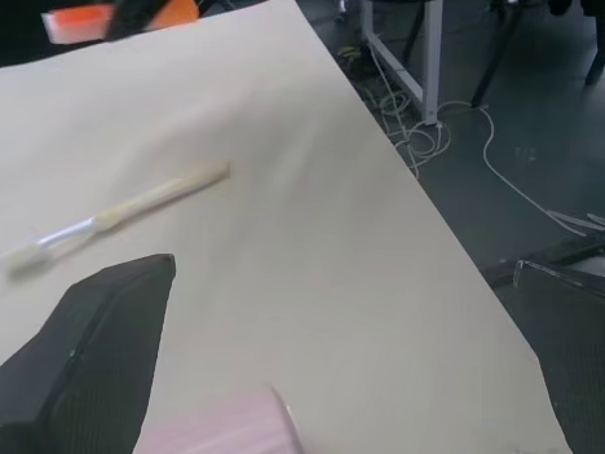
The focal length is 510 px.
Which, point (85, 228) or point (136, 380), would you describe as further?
point (85, 228)

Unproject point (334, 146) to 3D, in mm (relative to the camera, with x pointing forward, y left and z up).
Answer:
(425, -26, 66)

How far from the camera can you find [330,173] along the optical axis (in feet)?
1.314

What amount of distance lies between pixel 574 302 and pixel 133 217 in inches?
14.25

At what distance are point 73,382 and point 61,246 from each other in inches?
14.40

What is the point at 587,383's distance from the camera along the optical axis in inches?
3.01

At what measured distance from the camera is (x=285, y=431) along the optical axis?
0.195 m

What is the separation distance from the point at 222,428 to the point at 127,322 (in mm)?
137

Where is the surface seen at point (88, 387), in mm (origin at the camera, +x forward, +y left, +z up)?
(64, 27, -20)

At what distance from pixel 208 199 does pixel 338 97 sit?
0.544 ft

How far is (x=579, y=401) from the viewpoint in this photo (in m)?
0.078

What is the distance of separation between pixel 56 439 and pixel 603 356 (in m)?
0.074

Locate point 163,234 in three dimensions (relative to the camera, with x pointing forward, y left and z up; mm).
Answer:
(381, 103, -6)

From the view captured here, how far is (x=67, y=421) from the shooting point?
0.060 metres

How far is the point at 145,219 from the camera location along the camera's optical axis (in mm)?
394

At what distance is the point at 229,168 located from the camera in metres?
0.426

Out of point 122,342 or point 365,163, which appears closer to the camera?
point 122,342

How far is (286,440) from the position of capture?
191 mm

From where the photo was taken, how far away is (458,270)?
31.3 centimetres
